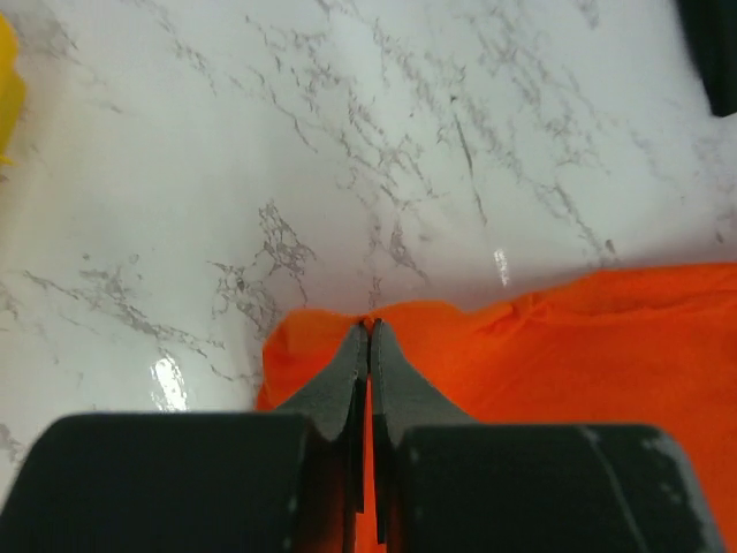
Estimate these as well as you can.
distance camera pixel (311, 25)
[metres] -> 0.306 m
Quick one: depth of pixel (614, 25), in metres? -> 0.383 m
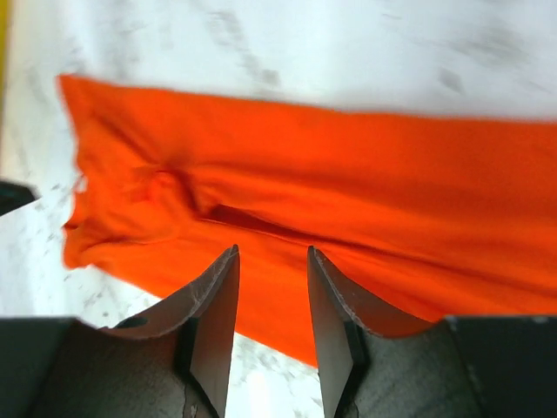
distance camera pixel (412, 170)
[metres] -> 0.217 m
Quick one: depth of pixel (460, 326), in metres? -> 0.034 m
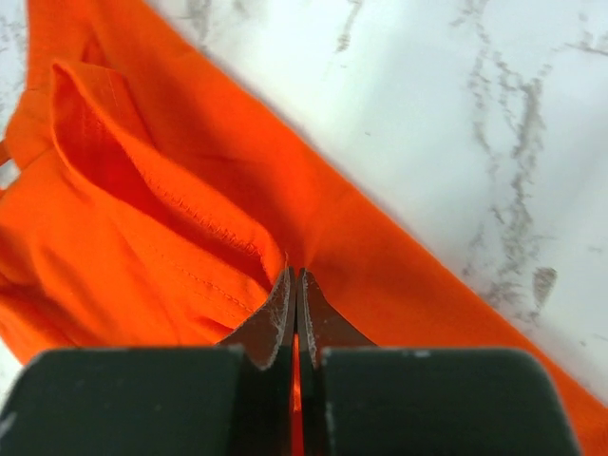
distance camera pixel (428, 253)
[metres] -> 0.146 m
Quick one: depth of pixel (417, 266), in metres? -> 0.147 m
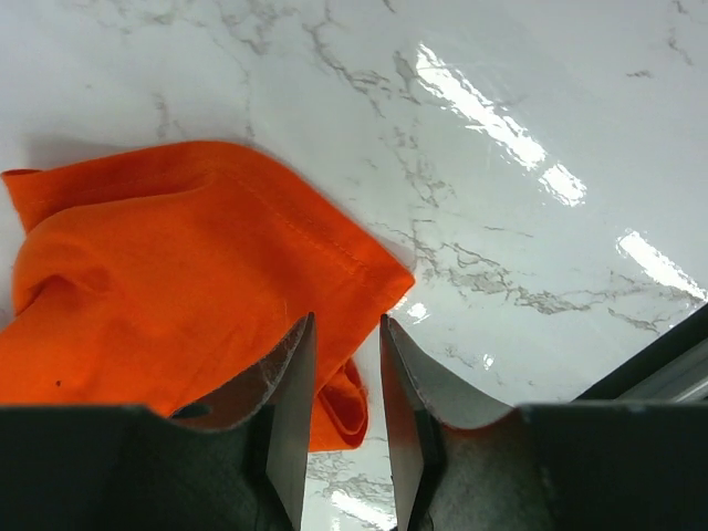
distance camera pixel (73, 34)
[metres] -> 0.153 m
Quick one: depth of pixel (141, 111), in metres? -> 0.165 m
